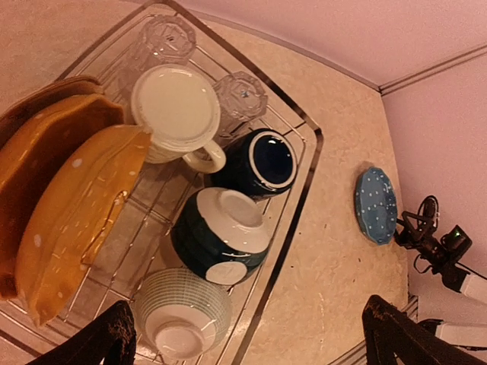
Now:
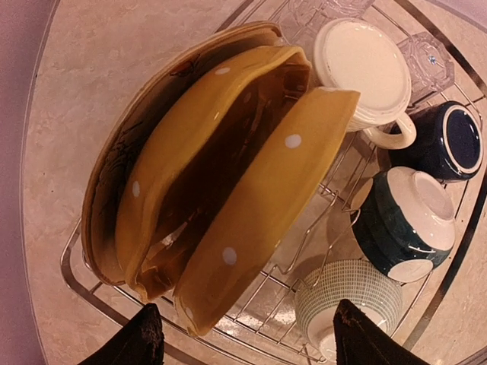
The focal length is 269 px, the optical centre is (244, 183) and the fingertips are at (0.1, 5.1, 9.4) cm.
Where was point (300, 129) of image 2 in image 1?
[84, 155]
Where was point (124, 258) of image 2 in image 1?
out of view
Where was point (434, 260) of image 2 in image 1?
[250, 262]
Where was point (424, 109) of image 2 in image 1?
[239, 137]
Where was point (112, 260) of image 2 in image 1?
out of view
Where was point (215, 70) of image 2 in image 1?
[36, 115]
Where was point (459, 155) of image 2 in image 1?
[268, 173]
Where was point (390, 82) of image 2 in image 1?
[197, 116]
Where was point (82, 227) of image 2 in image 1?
out of view
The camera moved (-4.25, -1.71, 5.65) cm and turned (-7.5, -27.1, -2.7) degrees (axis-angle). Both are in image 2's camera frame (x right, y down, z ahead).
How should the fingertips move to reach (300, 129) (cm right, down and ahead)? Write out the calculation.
In image 1: (84, 155)
Lens distortion: too large to triangulate
Estimated depth ≈ 10.2 cm
Right of the camera = (x − centre x) × depth ÷ focal length = (300 − 244) × 10.2 ÷ 269 = 2.1 cm
Down from the camera = (y − centre y) × depth ÷ focal length = (129 − 183) × 10.2 ÷ 269 = -2.0 cm
Offset = (right, down, depth) − fingertips = (2.1, -2.0, 10.2) − (0.1, 5.1, 9.4) = (2.0, -7.1, 0.8) cm
Between the fingers? no
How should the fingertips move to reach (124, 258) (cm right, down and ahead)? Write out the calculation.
In image 1: out of view, so can't triangulate
Estimated depth ≈ 10.9 cm
Right of the camera ≈ -5.4 cm
Down from the camera ≈ 3.4 cm
Offset = (right, down, depth) − fingertips = (-5.4, 3.4, 10.9) − (0.1, 5.1, 9.4) = (-5.5, -1.7, 1.5) cm
Between the fingers? no
